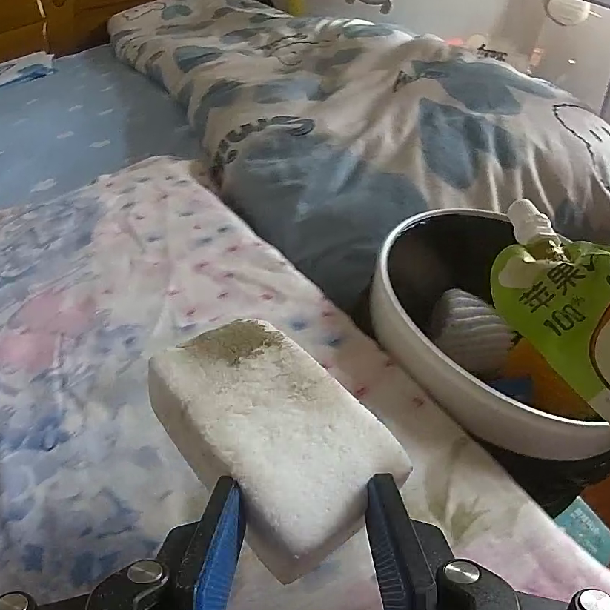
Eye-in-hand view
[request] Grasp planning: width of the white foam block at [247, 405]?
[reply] Roughly 1.9in.
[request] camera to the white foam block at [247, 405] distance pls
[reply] The camera is 5.1in from the white foam block at [247, 405].
